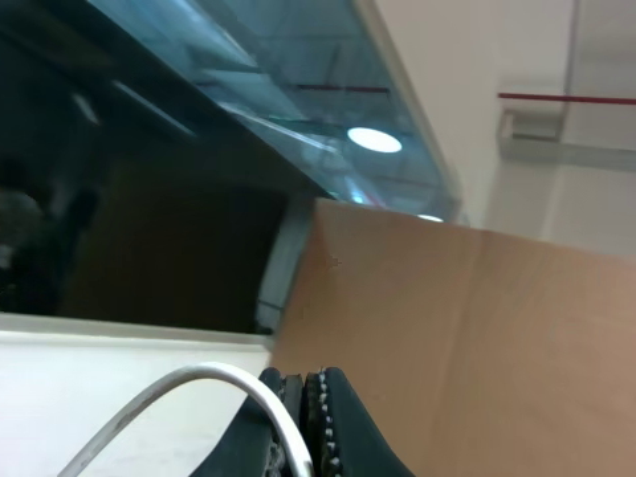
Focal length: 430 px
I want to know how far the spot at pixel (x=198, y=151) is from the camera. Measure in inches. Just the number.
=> 35.3
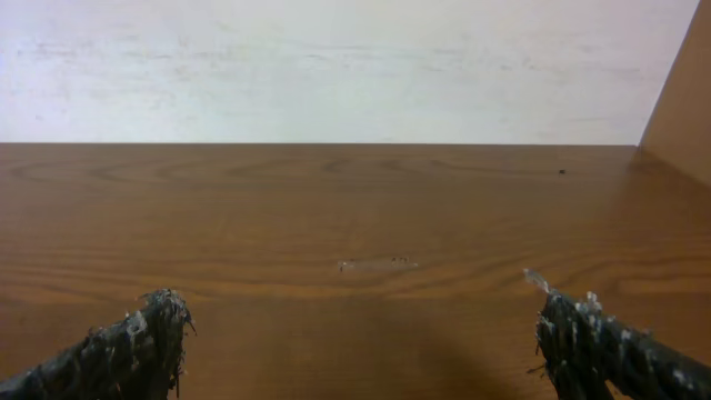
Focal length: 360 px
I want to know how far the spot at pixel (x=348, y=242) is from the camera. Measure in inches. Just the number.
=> 15.4
